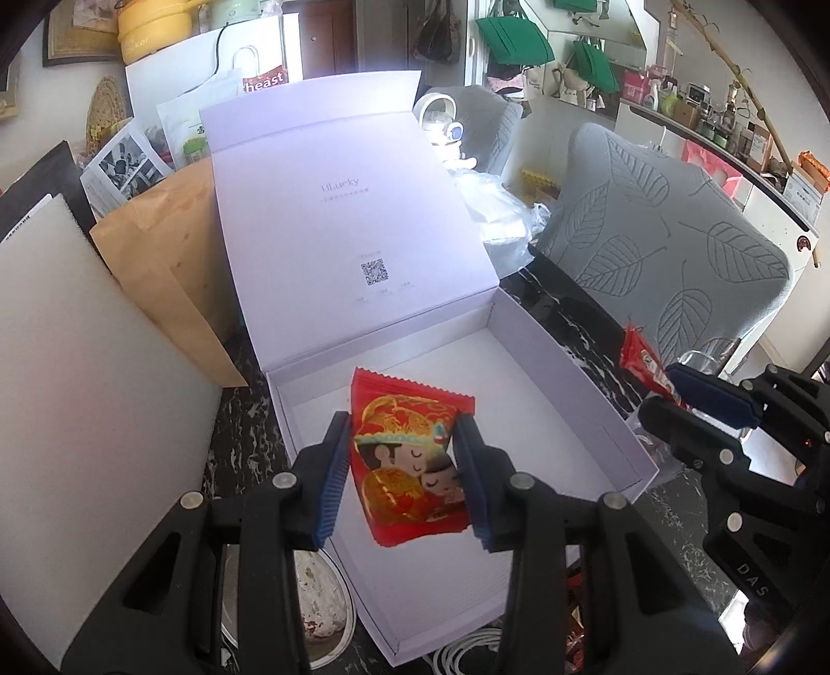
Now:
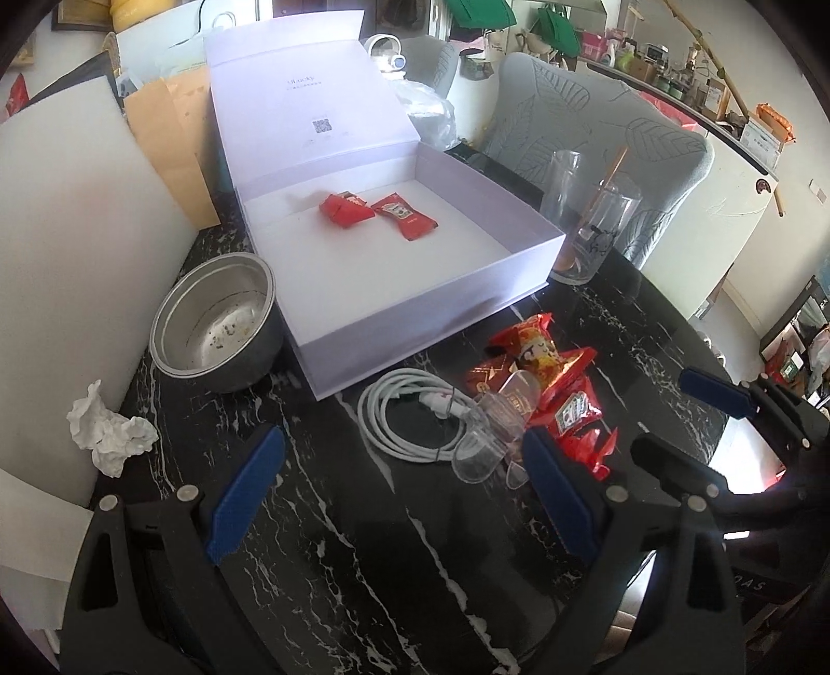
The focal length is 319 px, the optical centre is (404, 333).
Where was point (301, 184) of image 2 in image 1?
[350, 359]
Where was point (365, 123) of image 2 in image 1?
[431, 264]
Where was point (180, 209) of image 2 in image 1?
[195, 368]
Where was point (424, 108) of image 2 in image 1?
[502, 230]
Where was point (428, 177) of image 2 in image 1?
[504, 331]
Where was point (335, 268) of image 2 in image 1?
hidden
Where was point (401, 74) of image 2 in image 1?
[457, 146]
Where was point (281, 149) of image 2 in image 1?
[320, 311]
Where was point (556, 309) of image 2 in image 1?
hidden
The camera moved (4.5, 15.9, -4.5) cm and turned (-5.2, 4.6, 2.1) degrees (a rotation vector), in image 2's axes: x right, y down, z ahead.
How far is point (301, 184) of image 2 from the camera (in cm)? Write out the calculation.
Same point in image 1: (350, 359)
Lens distortion: too large to triangulate
Estimated depth ≈ 30.2 cm
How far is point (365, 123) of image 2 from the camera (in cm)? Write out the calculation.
Same point in image 1: (431, 264)
Lens distortion: too large to triangulate
Estimated depth ≈ 31.1 cm
